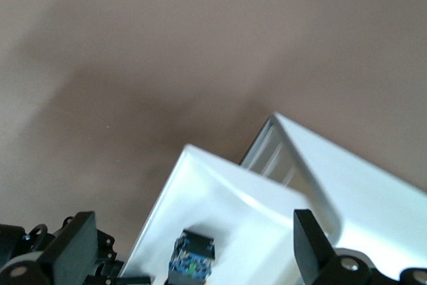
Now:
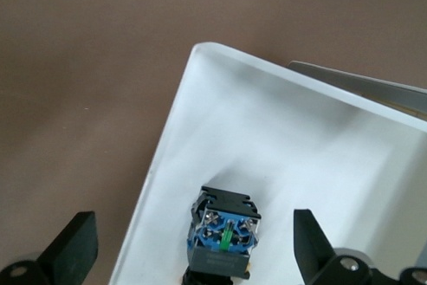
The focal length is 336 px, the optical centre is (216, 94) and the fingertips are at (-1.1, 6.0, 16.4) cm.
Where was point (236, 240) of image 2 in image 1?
[198, 270]
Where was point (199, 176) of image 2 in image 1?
[183, 223]
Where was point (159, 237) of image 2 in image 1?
[153, 256]
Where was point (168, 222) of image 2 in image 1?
[160, 247]
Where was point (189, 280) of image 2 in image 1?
out of view
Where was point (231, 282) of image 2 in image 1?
out of view
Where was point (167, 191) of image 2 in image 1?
[160, 229]
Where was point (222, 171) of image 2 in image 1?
[198, 222]
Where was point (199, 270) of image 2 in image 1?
[173, 284]
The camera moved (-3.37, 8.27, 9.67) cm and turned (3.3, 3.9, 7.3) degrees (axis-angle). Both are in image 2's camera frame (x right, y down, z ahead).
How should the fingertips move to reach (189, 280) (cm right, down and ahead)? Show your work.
Same point in image 1: out of view, so can't triangulate
Depth by eye ~ 21.4 cm
Right of the camera ~ -1.8 cm
Down from the camera ~ 12.0 cm
From the fingertips = (right, down, depth) - fingertips = (-1.8, 12.0, 21.4) - (-1.1, 6.0, 16.4) = (-0.7, 6.0, 5.0) cm
If I closed now, would that point be between the fingertips? no
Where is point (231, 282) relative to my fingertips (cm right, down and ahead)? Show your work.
Same point in image 1: out of view, so can't triangulate
Depth by eye ~ 21.8 cm
Right of the camera ~ 1.0 cm
Down from the camera ~ 12.4 cm
From the fingertips = (right, down, depth) - fingertips = (1.0, 12.4, 21.8) - (-1.1, 6.0, 16.4) = (2.1, 6.4, 5.4) cm
If I closed now, would that point be between the fingertips? no
